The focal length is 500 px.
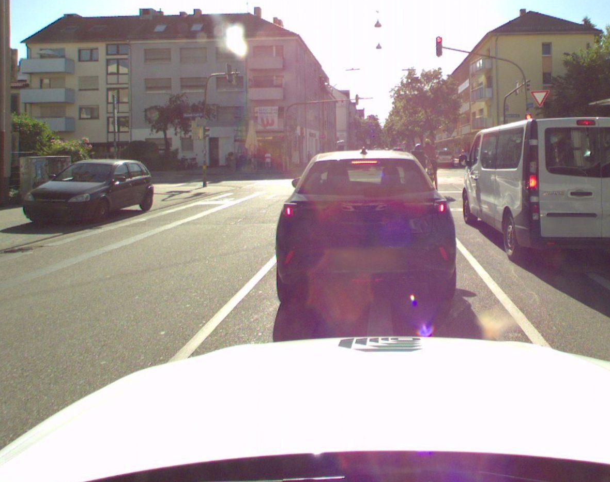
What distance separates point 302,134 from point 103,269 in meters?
42.6

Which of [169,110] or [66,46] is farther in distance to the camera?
[66,46]

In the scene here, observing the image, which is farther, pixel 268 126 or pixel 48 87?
pixel 48 87

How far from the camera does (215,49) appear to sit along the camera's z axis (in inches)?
1836

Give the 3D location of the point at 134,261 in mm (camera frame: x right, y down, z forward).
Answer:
(-2389, 230, 7816)

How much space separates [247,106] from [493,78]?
23295 mm

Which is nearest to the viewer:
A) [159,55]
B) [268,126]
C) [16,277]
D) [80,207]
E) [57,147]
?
[16,277]

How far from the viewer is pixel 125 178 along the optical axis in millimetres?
13198

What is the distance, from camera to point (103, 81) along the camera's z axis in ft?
160

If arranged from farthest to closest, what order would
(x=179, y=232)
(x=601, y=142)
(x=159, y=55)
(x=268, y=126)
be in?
(x=159, y=55), (x=268, y=126), (x=179, y=232), (x=601, y=142)

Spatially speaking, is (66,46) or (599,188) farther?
(66,46)

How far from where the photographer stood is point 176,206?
1602cm

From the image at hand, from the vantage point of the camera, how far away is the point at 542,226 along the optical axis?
235 inches

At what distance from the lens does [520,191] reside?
6126mm

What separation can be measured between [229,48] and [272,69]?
4.88 meters

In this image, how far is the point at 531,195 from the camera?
5943mm

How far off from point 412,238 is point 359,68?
43082 millimetres

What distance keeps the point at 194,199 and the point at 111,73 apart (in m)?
37.8

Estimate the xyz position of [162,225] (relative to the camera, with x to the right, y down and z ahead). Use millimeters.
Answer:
(-3033, -410, 11637)

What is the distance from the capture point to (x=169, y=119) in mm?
39817

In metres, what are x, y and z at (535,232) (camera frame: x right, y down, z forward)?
(2.87, -0.08, 5.97)

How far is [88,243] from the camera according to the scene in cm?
973

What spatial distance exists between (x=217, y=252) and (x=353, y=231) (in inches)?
156
